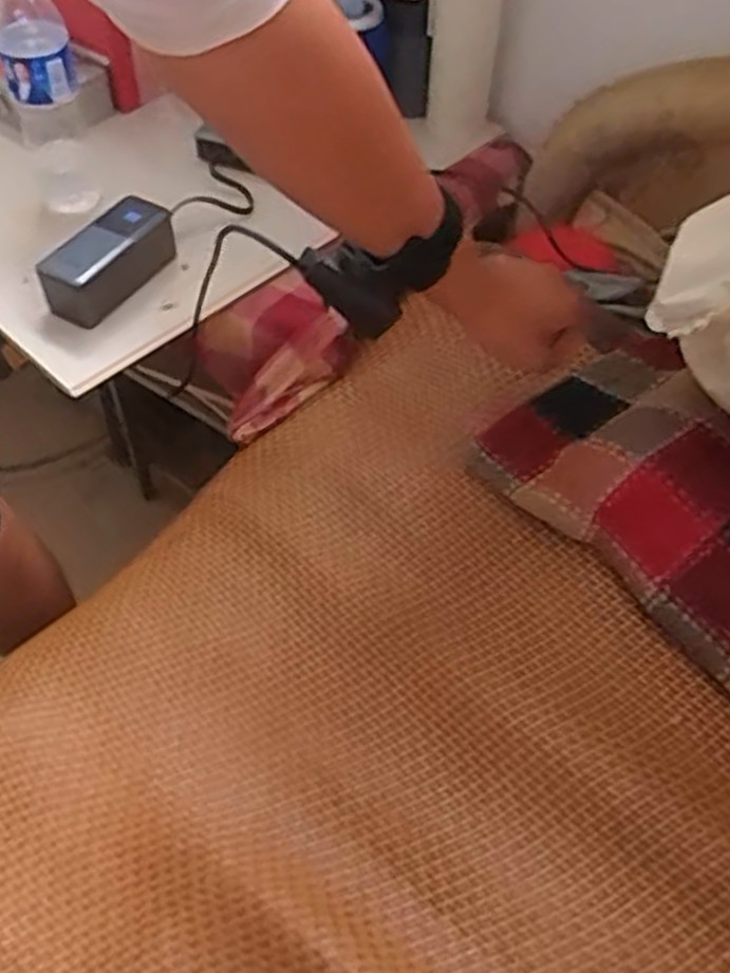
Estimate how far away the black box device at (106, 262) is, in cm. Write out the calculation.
Edge pixels: (49, 308), (171, 213)
True size ≈ 13.9 cm
Size in pixels = √((171 − 49)² + (308 − 213)²) = 155 px
Focal length ≈ 840 px
Depth = focal length × true size ÷ size in pixels = 840 × 13.9 ÷ 155 = 75.3 cm
